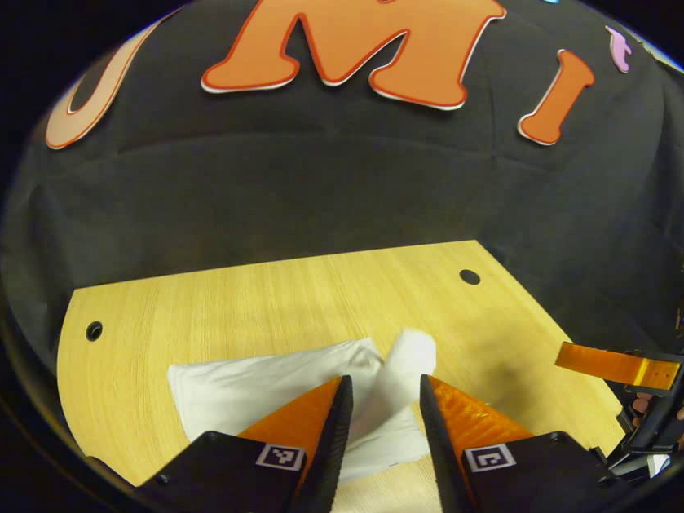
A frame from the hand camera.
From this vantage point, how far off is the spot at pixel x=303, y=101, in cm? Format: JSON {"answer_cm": 25.3}
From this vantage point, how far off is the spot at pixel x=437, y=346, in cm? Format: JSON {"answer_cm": 35.3}
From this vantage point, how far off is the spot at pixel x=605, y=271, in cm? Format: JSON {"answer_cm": 44.6}
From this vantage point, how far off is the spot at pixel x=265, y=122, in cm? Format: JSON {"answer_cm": 26.9}
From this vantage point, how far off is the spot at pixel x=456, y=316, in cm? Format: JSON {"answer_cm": 42.3}
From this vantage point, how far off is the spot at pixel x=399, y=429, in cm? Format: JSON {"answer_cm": 21.8}
